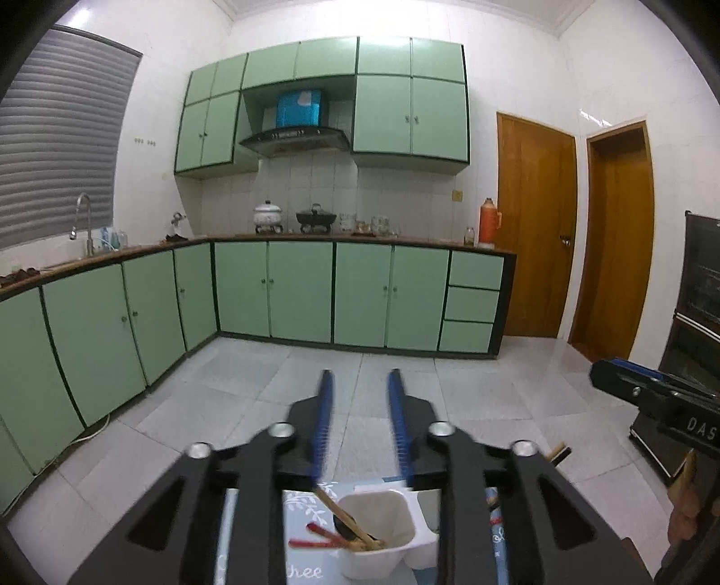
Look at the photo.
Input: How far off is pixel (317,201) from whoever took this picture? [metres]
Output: 2.17 m
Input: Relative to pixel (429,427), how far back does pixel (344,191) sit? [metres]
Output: 2.04 m
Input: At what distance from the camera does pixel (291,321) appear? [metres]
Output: 1.91 m
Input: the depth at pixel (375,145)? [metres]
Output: 1.59 m
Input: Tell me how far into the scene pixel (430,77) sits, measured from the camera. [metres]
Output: 1.38 m
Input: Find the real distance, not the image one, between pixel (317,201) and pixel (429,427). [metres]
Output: 2.31 m
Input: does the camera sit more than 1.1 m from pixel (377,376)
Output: Yes
